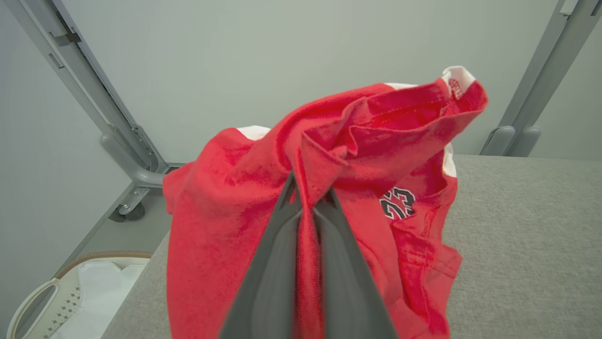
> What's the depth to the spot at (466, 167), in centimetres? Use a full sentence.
Measured from the camera, the spot at (466, 167) is 26.3 centimetres away.
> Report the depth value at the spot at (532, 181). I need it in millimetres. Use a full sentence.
Along the camera's viewing axis, the spot at (532, 181) is 236 millimetres out.
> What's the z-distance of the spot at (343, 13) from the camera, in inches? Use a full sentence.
The distance from the camera to the spot at (343, 13) is 16.5 inches.
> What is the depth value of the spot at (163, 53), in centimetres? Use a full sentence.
Relative to the camera, the spot at (163, 53) sits at a depth of 53.3 centimetres.
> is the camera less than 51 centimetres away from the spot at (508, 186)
Yes
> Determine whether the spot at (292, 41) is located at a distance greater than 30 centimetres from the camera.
Yes
